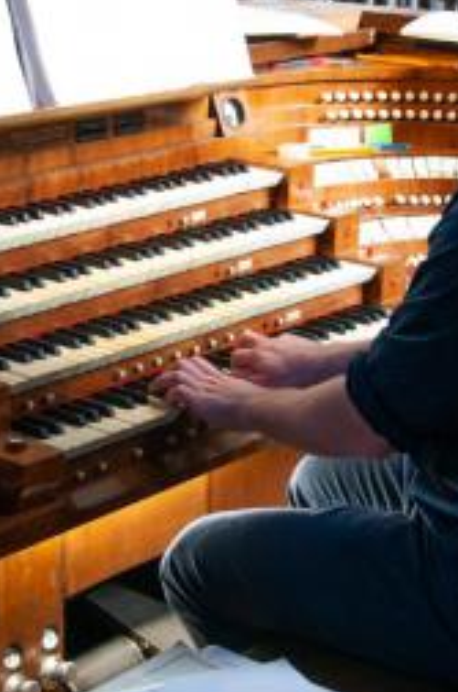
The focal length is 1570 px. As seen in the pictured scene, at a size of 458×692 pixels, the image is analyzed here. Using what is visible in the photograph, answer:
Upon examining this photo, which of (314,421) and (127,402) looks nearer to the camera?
(314,421)

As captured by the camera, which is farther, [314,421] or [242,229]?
[242,229]

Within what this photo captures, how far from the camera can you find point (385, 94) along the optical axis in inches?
149

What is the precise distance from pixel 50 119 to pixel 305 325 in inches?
26.7

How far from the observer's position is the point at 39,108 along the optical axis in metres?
2.85

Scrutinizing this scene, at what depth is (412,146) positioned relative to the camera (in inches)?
150

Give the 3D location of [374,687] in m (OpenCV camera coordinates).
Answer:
(0.18, 0.42, 1.96)

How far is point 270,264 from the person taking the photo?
10.8 ft

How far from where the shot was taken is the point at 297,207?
11.3 feet

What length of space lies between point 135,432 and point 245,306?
526mm

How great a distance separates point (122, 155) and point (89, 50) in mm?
328

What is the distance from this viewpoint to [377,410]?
6.40 ft

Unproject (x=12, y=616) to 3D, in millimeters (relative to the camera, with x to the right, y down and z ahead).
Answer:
(-375, 468, 2724)

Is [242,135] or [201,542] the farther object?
[242,135]

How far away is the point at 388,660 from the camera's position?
6.56ft

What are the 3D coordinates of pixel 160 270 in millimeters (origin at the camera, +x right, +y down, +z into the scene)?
(-131, -145, 3002)

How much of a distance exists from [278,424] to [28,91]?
878 millimetres

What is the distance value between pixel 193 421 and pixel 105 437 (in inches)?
8.4

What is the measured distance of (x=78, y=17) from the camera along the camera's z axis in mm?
2933

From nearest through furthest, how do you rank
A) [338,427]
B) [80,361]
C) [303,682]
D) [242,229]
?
[303,682], [338,427], [80,361], [242,229]

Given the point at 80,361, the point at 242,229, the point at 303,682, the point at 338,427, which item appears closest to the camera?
the point at 303,682

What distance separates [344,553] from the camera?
6.82 ft

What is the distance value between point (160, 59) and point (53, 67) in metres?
0.32
